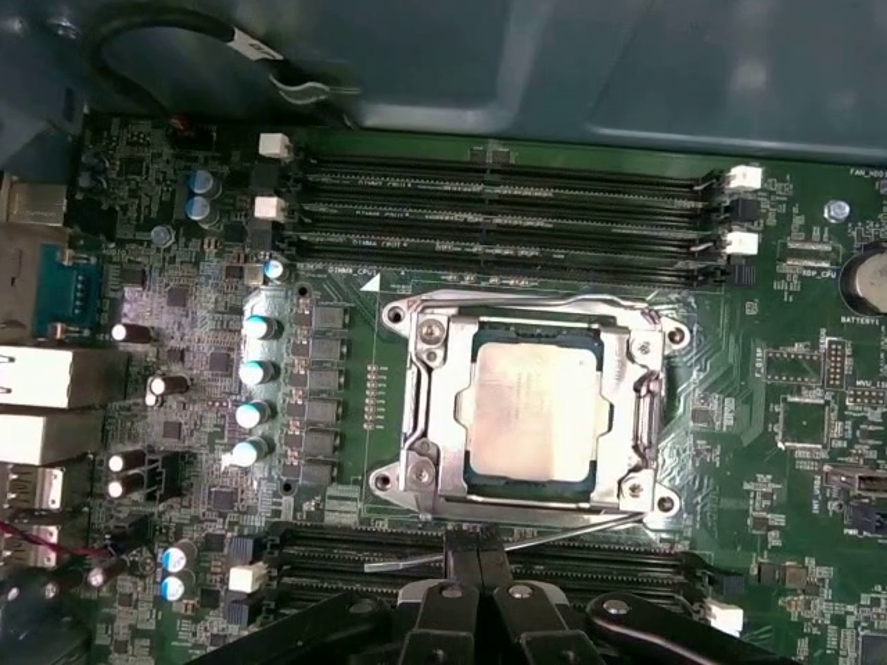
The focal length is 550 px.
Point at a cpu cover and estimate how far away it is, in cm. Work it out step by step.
Position in the image: (433, 401)
Endpoints: (405, 398), (658, 417)
Size in the image = sqrt((658 - 405)^2 + (417 - 398)^2) = 254 px
True size ≈ 8.2 cm
Distance = focal length * true size / size in the image = 550 * 8.2 / 254 = 17.8 cm
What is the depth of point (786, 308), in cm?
18.4
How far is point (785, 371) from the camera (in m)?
0.183
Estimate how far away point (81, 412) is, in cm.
17.2
